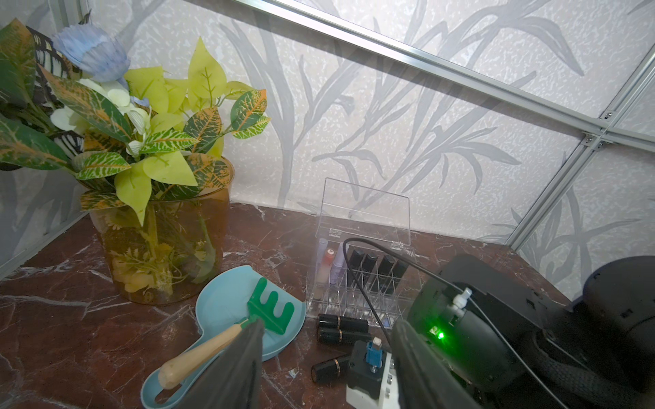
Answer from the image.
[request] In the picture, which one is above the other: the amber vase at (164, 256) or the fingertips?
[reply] the amber vase at (164, 256)
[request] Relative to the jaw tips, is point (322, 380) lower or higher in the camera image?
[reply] lower
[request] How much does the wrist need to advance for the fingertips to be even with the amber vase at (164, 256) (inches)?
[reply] ~6.8 inches
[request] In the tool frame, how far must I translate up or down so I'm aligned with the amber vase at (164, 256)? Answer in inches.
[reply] 4.1 inches down
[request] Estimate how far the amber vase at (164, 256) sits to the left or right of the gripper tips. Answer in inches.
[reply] 8.2 inches left
